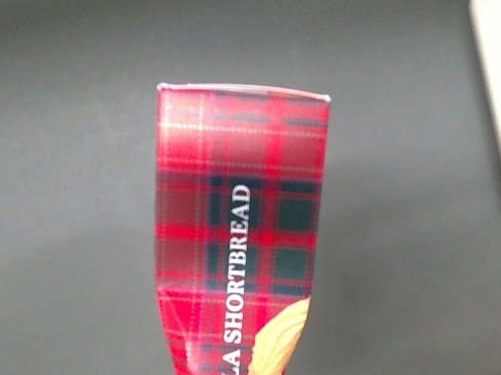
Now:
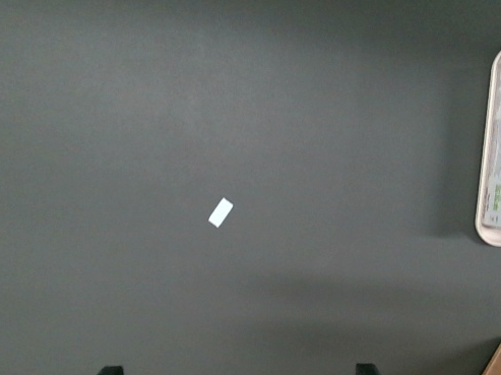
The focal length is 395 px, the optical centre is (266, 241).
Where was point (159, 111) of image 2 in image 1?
[85, 214]
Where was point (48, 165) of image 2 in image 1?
out of view
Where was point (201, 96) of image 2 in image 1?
[128, 176]
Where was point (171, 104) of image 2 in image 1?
[96, 200]
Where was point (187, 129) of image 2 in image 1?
[128, 222]
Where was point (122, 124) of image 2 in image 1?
[48, 246]
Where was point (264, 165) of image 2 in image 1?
hidden
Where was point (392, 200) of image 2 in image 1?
[406, 212]
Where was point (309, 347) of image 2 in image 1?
out of view
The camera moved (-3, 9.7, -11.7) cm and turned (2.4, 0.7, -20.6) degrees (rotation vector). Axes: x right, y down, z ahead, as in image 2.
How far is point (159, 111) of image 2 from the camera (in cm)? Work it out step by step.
Same point in image 1: (85, 214)
Lens distortion: small
Corrected for the turn = (85, 214) rotated by (-2.4, -0.7, 20.6) degrees = (98, 167)
Disparity in x = 98 - 159 = -61 px
Pixels from centre = 98 - 266 = -168 px
Depth = (focal length * move right - pixels from centre * move ahead) / disparity = (395 * (-3) - (-168) * (-11.7)) / (-61) = (-1185 - 1965.6) / (-61) = -3150.6 / (-61) = 51.6 cm
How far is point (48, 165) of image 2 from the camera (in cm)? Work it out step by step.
Same point in image 1: out of view, so can't triangulate
Depth ~ 53.0 cm
